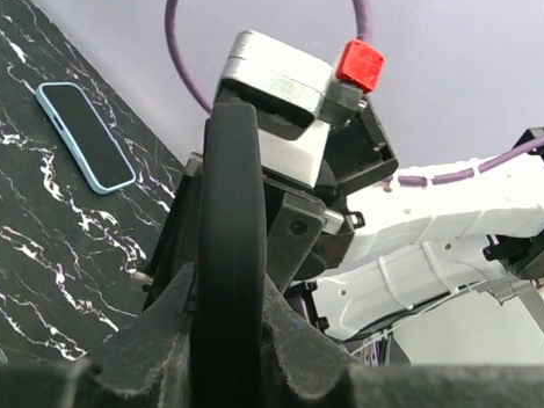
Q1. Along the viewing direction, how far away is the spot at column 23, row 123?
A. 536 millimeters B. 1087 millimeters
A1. A

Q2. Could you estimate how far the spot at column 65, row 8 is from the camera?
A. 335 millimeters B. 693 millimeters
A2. B

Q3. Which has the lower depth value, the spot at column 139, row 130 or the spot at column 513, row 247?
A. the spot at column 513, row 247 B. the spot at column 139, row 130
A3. A

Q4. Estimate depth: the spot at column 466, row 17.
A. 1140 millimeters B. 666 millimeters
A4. B

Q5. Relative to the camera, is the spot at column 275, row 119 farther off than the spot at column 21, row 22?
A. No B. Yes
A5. A

